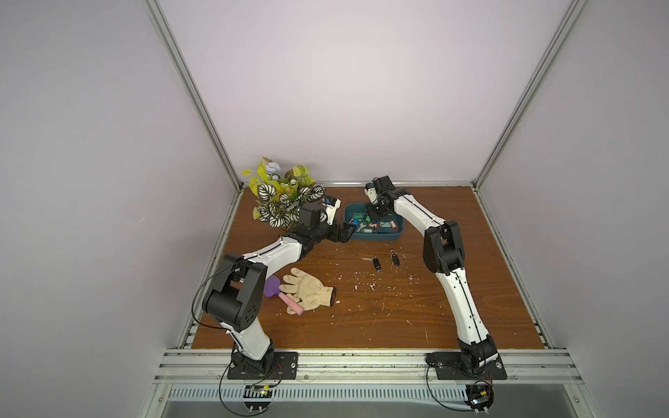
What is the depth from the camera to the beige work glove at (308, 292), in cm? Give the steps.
Actual size ≈ 20.4 cm
Opposite edges: (283, 279), (332, 305)
Size in the image = √((332 - 283)² + (305 - 279)²) = 55 px
Focal length ≈ 250 px
Distance from the camera = focal length · actual size / size in the image = 250 · 20.4 / 55 = 92.7 cm
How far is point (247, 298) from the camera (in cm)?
47.2
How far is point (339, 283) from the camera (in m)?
0.92
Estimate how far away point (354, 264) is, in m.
0.97
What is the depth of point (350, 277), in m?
0.94
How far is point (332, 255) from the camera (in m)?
1.00
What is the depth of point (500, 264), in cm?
97.5
